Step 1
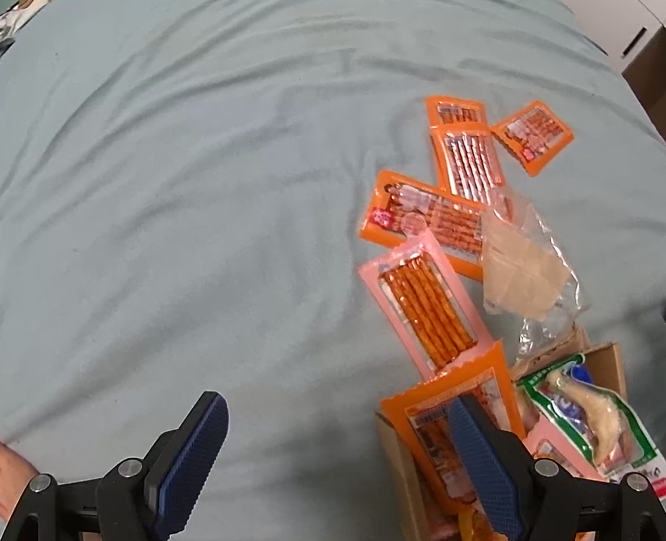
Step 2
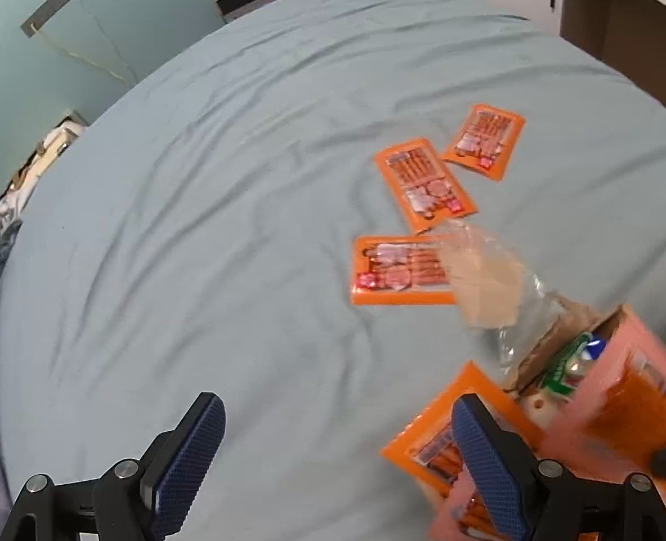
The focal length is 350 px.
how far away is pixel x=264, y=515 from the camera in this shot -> ~209 millimetres
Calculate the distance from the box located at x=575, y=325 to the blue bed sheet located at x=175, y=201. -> ~417 millimetres
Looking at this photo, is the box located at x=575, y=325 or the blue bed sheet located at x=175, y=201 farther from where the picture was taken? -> the blue bed sheet
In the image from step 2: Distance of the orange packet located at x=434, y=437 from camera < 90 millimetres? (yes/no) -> no
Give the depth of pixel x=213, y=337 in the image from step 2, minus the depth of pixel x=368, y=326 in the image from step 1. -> 46 millimetres
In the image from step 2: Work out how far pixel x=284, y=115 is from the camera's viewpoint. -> ~403 millimetres
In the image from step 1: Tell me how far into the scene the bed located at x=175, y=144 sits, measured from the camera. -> ~275 millimetres
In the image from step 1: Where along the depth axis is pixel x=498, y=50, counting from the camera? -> ~332 millimetres
